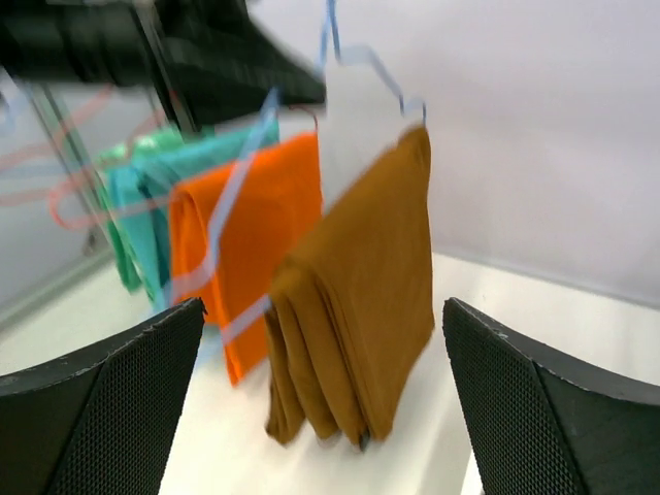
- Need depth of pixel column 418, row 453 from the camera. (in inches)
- Close to 19.0 inches.
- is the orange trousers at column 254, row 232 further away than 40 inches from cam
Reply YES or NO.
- NO
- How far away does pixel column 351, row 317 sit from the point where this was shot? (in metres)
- Roughly 0.344 metres from the viewpoint.
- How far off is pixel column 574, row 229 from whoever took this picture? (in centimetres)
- Maybe 65.9 centimetres.
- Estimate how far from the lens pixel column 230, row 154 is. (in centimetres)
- Roughly 56.1 centimetres.
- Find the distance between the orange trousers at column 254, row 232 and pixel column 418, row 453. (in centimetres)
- Looks like 33.1 centimetres.
